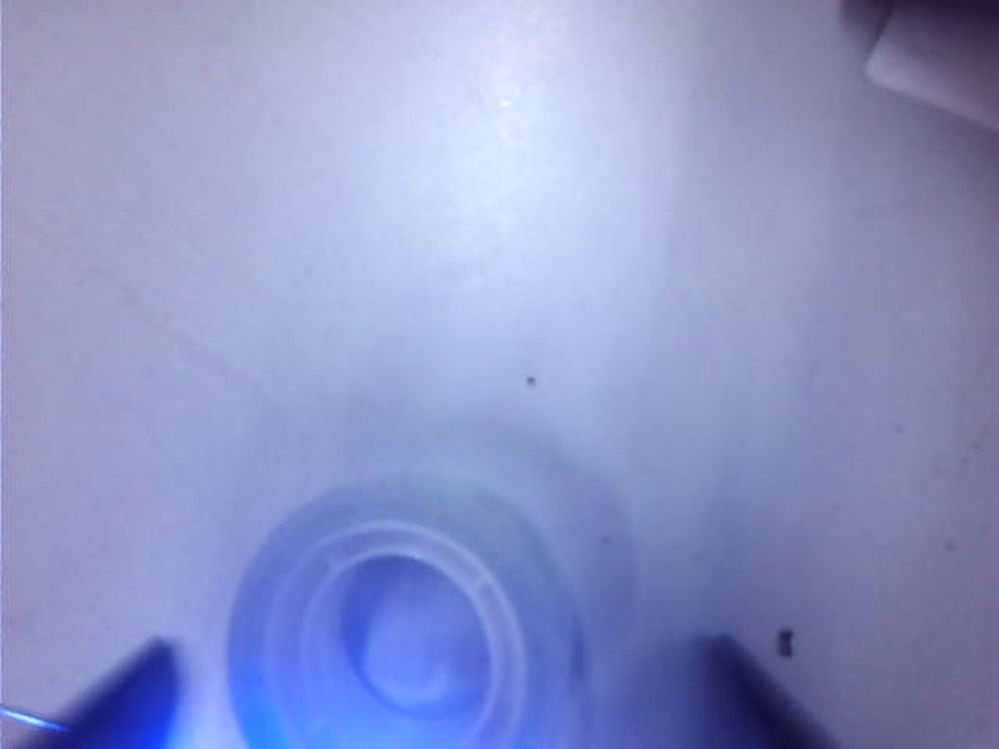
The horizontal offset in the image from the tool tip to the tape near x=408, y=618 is 0.7 cm left.
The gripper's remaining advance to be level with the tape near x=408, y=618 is 1.3 cm.
